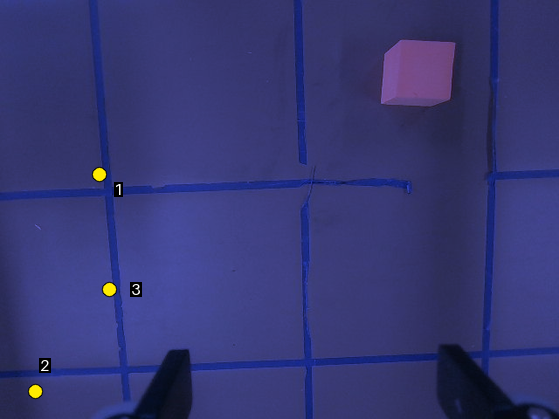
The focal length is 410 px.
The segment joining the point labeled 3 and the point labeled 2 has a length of 180mm.
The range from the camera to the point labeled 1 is 504mm.
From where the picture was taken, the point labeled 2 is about 542mm away.
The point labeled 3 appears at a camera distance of 524mm.
